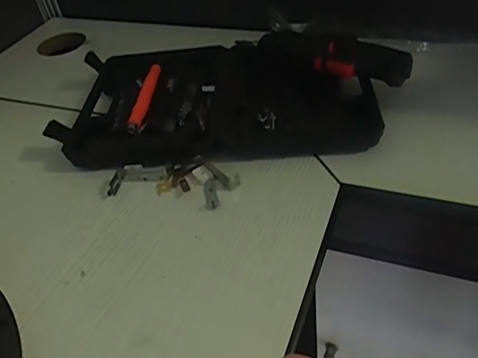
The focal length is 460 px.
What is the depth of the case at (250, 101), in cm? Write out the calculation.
Edges: (44, 130), (379, 108)
Actual size: about 39.2 cm
Size in the image = sqrt((379 - 44)^2 + (130 - 108)^2) = 336 px
Depth = focal length * actual size / size in the image = 460 * 39.2 / 336 = 53.7 cm
